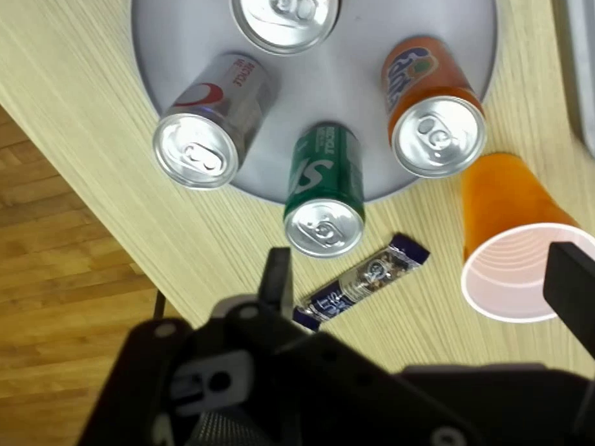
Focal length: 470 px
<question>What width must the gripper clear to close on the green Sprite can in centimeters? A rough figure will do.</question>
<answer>I'd say 5 cm.</answer>
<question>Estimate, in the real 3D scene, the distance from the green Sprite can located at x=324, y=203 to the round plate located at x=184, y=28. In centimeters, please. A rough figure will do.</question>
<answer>Straight line: 17 cm.</answer>
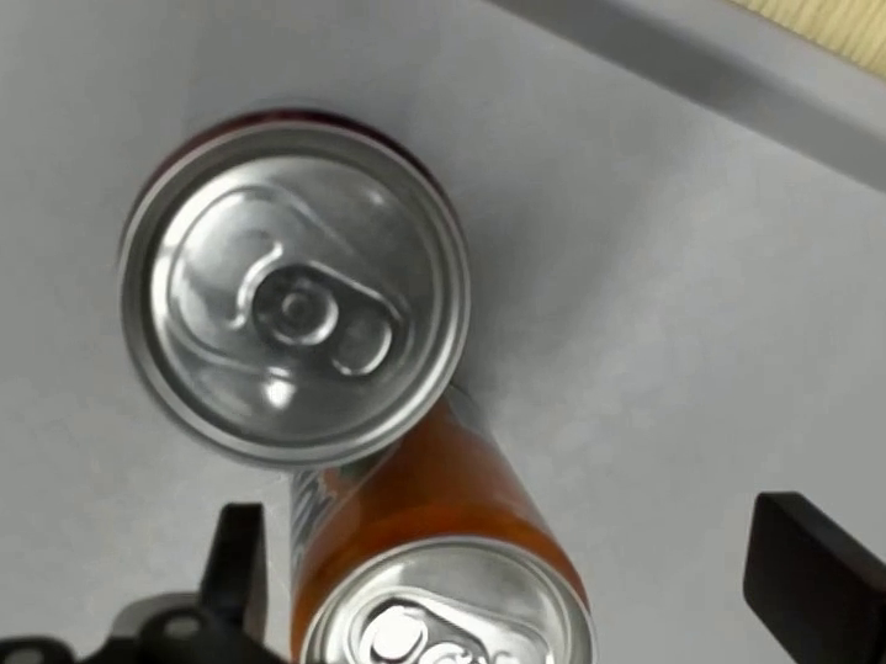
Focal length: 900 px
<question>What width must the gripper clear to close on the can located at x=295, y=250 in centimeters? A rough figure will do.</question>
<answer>I'd say 5 cm.</answer>
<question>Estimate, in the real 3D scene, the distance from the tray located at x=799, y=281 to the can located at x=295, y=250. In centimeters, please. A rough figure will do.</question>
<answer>Straight line: 17 cm.</answer>
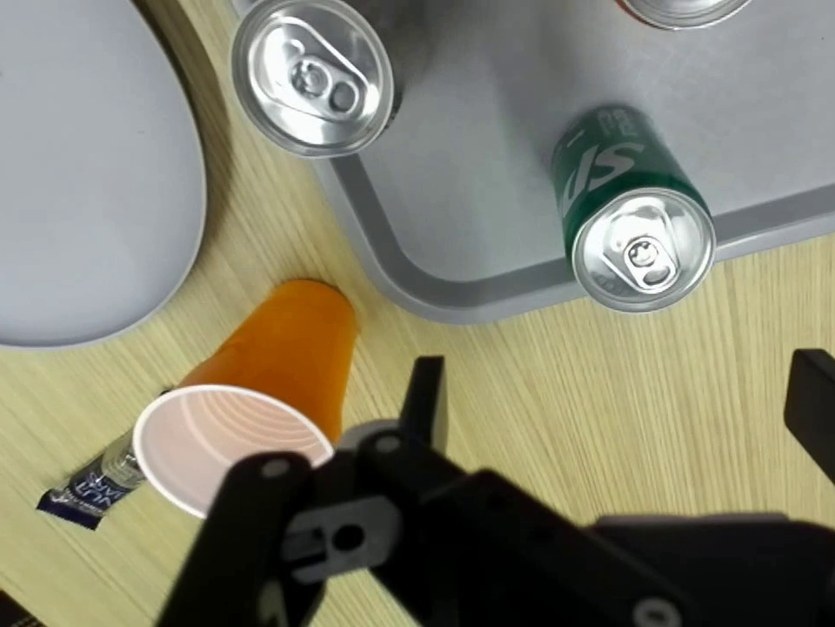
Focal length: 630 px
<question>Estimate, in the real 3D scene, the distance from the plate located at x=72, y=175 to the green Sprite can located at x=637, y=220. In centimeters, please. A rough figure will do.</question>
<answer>Straight line: 30 cm.</answer>
